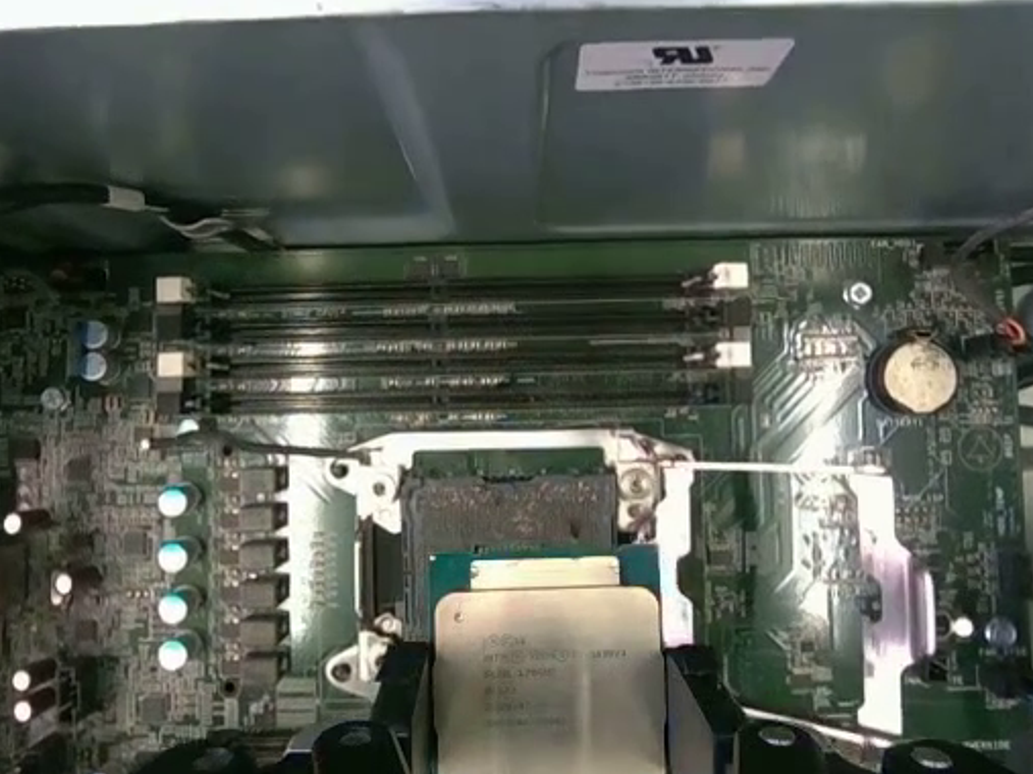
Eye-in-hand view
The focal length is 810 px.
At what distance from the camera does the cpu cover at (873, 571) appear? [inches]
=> 7 in
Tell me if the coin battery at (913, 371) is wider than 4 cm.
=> no
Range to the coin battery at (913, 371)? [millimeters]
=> 218 mm
